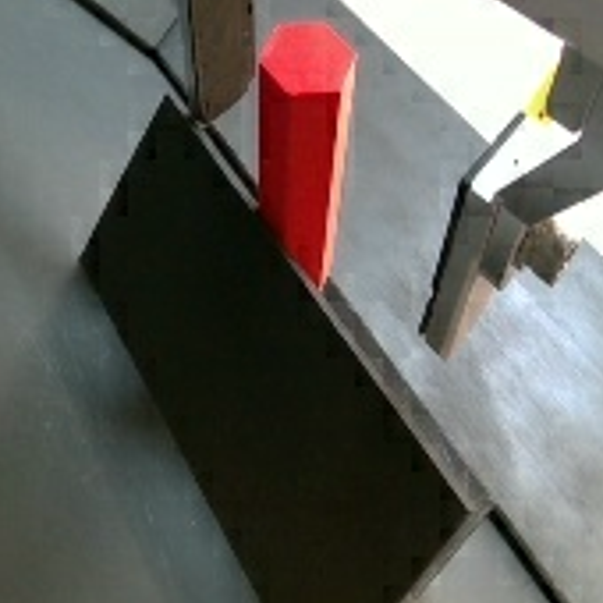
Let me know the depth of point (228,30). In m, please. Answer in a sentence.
The z-distance from the camera to point (228,30) is 0.149 metres.
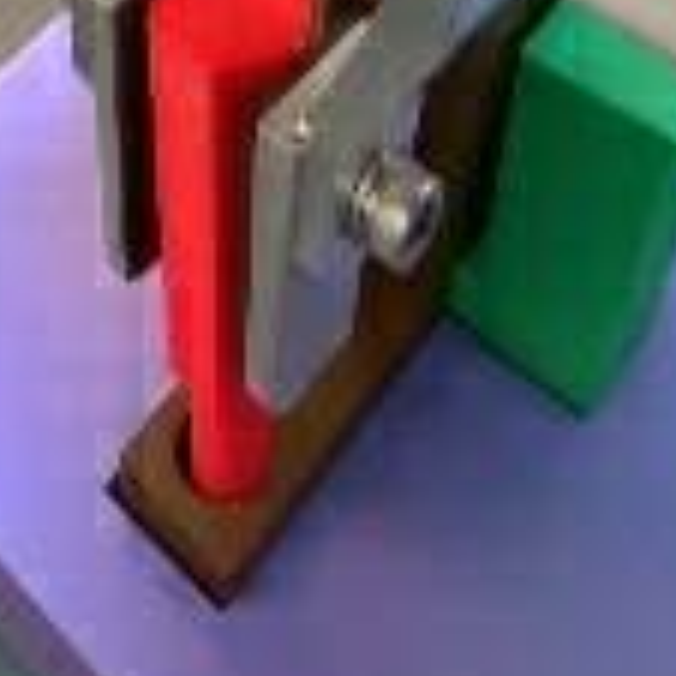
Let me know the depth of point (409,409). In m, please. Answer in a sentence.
The z-distance from the camera to point (409,409) is 0.205 metres.
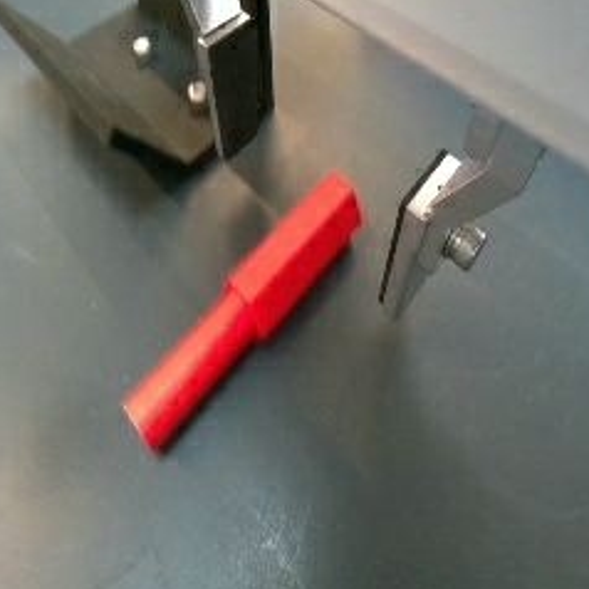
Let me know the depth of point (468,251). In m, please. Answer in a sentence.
The z-distance from the camera to point (468,251) is 0.107 metres.
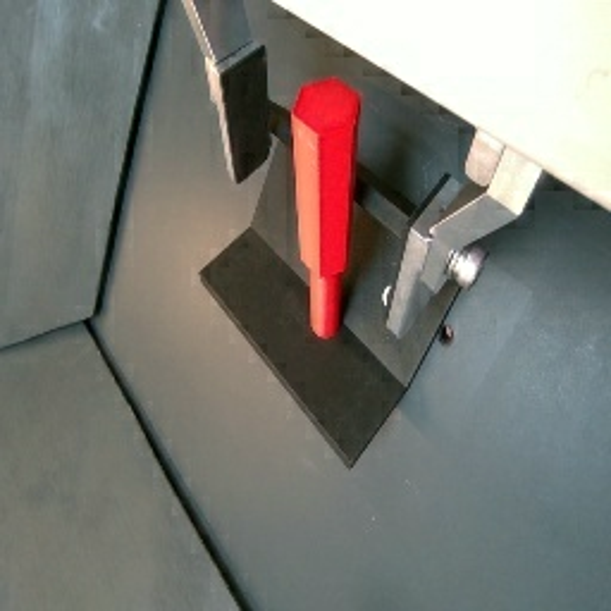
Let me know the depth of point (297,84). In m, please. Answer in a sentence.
The z-distance from the camera to point (297,84) is 0.217 metres.
